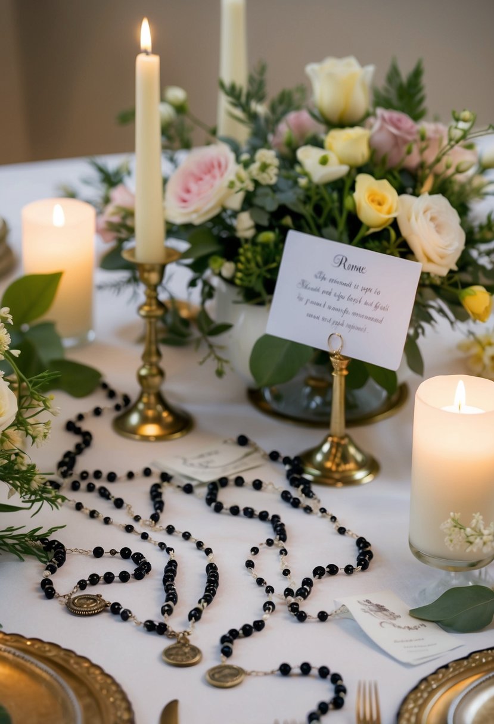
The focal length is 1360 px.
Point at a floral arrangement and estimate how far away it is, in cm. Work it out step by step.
Location: (326, 196)
Opposite edges: (106, 178), (491, 217)
Size in the image = √((491 − 106)² + (217 − 178)²) = 387 px
Actual size ≈ 36.2 cm
Depth = focal length × actual size / size in the image = 1360 × 36.2 / 387 = 127.2 cm
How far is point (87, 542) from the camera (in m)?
1.13
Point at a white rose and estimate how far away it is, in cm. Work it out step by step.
Location: (432, 231)
Opposite edges: (414, 196), (450, 268)
Size in the image = √((450 − 414)² + (268 − 196)²) = 80 px
Actual size ≈ 6.9 cm
Depth = focal length × actual size / size in the image = 1360 × 6.9 / 80 = 117.3 cm
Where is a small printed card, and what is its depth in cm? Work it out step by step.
Location: (344, 297)
Opposite edges: (279, 275), (409, 321)
Size in the image = √((409 − 279)² + (321 − 275)²) = 138 px
Actual size ≈ 11.6 cm
Depth = focal length × actual size / size in the image = 1360 × 11.6 / 138 = 114.3 cm
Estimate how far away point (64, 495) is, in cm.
119.4
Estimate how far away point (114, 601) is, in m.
1.06
